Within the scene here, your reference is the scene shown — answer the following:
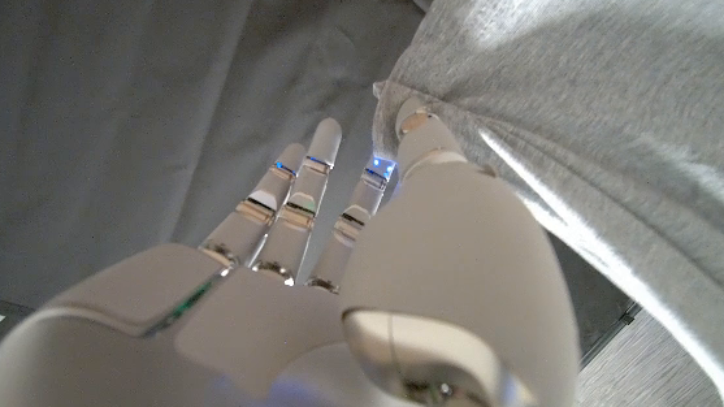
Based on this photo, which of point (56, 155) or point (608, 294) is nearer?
point (56, 155)

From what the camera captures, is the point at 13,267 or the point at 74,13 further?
the point at 13,267

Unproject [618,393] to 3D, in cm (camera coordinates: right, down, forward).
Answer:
(127.0, 87.8, 149.3)

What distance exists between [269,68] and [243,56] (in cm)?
3.8

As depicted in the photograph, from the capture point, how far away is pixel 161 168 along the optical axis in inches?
17.36

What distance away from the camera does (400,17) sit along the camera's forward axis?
17.59 inches

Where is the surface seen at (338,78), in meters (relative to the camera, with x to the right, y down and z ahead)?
(-0.038, -0.179, 0.452)

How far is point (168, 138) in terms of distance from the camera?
428 millimetres

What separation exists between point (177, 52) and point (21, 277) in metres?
0.461

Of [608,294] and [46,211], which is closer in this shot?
[46,211]

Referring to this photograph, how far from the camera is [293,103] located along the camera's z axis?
0.449m

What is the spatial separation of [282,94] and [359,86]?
12.1 centimetres

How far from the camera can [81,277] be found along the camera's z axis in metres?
0.478

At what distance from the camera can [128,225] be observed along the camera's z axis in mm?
462

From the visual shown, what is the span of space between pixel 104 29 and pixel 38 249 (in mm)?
358

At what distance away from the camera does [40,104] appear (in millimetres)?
381

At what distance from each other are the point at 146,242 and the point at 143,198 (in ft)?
0.254

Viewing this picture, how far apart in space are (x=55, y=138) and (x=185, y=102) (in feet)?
0.644

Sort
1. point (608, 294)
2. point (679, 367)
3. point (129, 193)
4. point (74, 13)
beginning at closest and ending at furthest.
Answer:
point (74, 13), point (129, 193), point (608, 294), point (679, 367)

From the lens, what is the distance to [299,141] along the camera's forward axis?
470 mm

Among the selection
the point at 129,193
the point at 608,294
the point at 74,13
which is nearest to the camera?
the point at 74,13

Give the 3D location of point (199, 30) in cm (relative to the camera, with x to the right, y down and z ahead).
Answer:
(-22.5, -21.9, 39.0)

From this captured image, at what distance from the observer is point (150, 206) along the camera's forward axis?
45.8 cm
